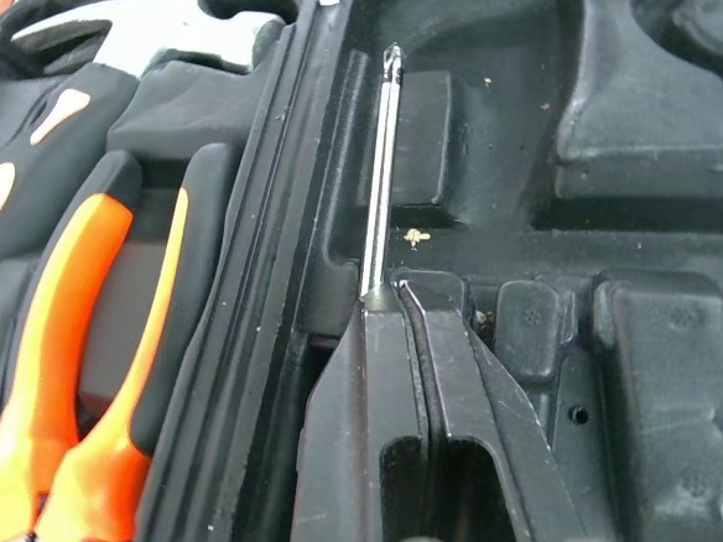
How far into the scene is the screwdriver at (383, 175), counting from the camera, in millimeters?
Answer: Depth: 118 millimeters.
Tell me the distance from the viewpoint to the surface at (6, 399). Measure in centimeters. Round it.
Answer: I'd estimate 12 centimeters.
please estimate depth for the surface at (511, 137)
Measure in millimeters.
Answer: It's 133 millimeters away.
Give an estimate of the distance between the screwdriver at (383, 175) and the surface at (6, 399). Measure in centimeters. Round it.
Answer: Around 11 centimeters, point to point.
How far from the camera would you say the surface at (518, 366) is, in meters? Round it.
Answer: The camera is 0.10 meters from the surface at (518, 366).
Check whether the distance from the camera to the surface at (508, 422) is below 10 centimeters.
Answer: Yes.
